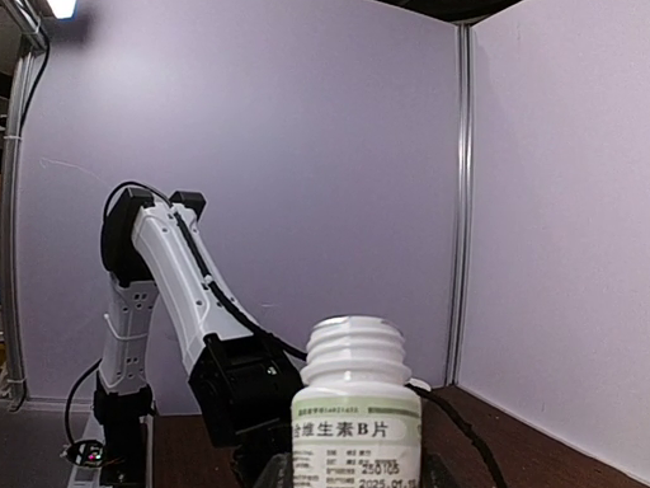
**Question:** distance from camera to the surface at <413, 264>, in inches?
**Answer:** 39.7

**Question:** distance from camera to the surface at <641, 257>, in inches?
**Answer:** 22.9

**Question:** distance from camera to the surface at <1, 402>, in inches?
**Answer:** 26.4

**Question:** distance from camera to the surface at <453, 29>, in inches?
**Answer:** 39.5

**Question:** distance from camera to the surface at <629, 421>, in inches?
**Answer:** 22.2

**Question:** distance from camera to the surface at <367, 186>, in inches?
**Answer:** 37.4

